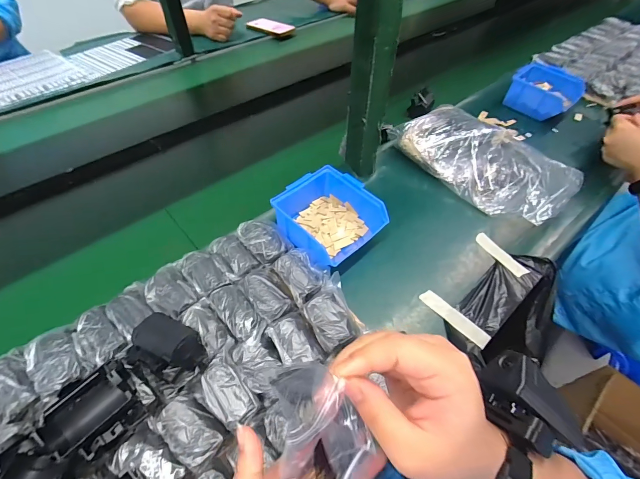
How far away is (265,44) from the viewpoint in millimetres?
1027

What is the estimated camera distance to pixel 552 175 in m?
0.590

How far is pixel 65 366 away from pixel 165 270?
0.451 ft

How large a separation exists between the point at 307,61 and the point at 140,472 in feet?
3.592

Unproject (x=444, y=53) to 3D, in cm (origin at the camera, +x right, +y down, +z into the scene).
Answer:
(43.9, -65.7, 113.8)

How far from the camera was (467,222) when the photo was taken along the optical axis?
1.798 feet

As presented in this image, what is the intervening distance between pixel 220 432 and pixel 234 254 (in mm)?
205

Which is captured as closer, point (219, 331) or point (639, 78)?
point (219, 331)

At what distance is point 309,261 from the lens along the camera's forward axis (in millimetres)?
435

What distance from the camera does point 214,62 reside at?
982 millimetres

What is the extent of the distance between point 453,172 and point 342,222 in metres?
0.235

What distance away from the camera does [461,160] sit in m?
0.570

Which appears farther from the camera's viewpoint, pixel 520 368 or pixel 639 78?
pixel 639 78

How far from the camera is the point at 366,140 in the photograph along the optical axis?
529 millimetres

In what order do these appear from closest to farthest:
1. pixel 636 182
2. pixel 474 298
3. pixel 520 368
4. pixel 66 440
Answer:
pixel 520 368
pixel 66 440
pixel 474 298
pixel 636 182

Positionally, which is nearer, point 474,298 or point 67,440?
point 67,440

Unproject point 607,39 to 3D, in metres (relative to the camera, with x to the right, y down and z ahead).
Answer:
(0.795, -0.552, 0.889)

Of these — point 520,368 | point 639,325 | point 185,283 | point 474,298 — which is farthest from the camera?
point 639,325

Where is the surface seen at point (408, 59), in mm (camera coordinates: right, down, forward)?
(331, -674, 1204)

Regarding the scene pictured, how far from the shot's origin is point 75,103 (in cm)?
83.6

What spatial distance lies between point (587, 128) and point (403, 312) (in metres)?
0.648

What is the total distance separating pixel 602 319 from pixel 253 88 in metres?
1.136

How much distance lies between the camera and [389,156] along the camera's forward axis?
0.639 metres
